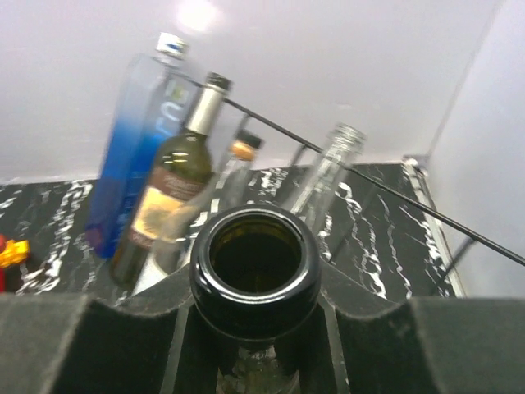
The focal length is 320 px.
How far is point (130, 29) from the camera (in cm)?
41.3
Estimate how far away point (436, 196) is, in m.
0.549
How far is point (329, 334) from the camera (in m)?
0.060
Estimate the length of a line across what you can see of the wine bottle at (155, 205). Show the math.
Actual size ≈ 25.3 cm
Edges: (111, 272), (218, 112)
Size in the image = sqrt((218 - 111)^2 + (272 - 112)^2) = 192 px
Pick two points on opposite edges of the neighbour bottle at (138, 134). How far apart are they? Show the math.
Actual size ≈ 30.5 cm
Edges: (91, 245), (179, 39)
Size in the image = sqrt((179 - 91)^2 + (245 - 39)^2) = 224 px
